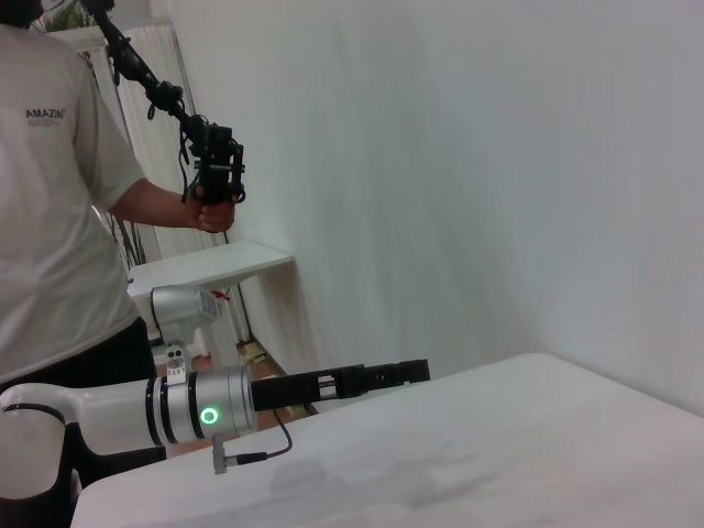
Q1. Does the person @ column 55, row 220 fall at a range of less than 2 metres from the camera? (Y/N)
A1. Y

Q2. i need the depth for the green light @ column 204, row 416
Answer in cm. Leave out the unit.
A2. 56.1

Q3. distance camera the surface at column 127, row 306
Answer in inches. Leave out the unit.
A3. 46.9

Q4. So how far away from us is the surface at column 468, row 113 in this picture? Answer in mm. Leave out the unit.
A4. 910

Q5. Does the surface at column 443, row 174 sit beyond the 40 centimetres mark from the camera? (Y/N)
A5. Y

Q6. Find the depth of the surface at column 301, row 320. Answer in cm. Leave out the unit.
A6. 210.9

